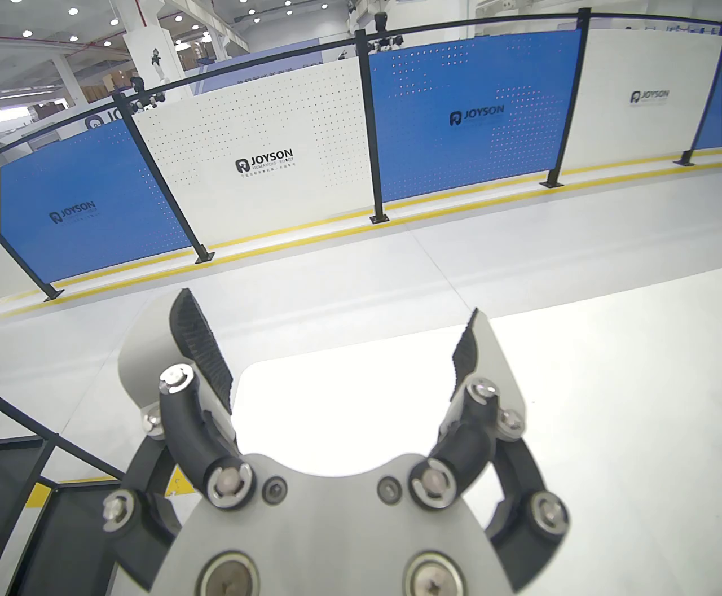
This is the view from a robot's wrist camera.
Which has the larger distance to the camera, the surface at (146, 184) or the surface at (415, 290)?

The surface at (146, 184).

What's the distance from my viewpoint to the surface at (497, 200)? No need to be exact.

198cm.

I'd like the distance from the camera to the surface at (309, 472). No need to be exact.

33cm.

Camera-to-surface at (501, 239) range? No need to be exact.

164cm.

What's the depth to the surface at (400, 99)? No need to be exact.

165cm.

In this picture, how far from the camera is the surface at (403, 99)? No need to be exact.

165cm.

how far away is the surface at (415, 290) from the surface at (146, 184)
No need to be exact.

190cm.

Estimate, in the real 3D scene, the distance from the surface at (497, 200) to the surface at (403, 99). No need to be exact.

99cm.

